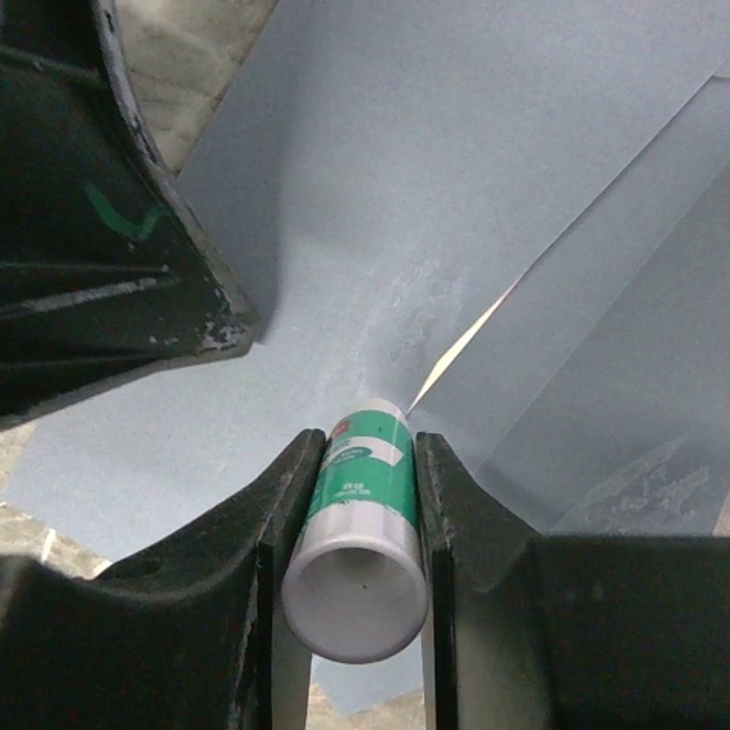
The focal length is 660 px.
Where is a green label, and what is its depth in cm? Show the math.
Position in the image: (367, 470)
Endpoints: (323, 463), (412, 470)
Span in the image = √((412 - 323)² + (470 - 463)²) = 89 px
Real span ≈ 1.6 cm
Distance = focal length · real span / span in the image = 660 · 1.6 / 89 = 11.9 cm
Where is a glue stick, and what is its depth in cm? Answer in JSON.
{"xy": [353, 592], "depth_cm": 8.9}
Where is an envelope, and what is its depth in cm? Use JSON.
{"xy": [569, 152], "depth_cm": 16.4}
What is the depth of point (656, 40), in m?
0.156
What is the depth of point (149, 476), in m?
0.193
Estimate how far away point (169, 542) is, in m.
0.086
